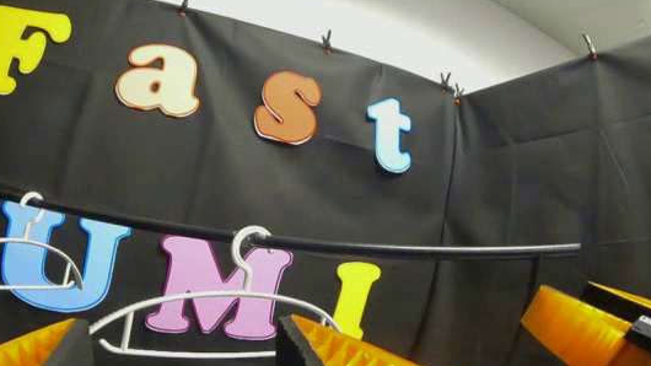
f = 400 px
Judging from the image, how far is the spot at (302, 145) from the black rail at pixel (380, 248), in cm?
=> 71.0
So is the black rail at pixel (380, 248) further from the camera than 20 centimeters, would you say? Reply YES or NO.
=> YES
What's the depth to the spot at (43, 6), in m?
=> 0.842
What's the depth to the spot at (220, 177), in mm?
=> 978
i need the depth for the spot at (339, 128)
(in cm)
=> 117.4
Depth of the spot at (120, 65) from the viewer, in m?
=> 0.917
